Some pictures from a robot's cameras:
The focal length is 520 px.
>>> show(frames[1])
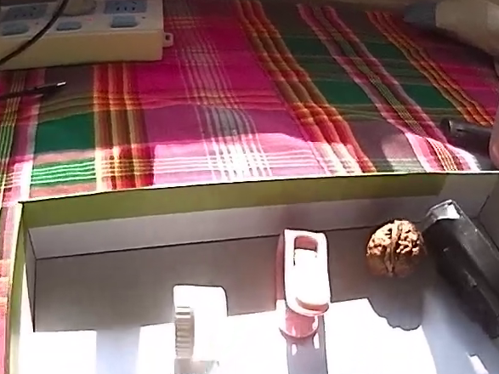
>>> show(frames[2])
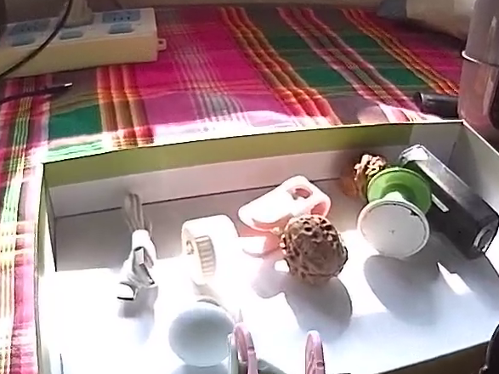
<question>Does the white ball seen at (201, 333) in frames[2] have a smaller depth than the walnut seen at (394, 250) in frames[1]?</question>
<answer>yes</answer>
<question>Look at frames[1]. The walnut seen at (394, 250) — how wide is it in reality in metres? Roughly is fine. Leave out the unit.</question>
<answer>0.03</answer>
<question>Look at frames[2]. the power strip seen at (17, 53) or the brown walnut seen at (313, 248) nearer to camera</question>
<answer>brown walnut</answer>
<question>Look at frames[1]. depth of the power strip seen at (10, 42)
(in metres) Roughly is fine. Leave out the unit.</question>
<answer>0.32</answer>
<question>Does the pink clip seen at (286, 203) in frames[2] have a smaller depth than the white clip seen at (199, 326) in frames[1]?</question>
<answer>no</answer>
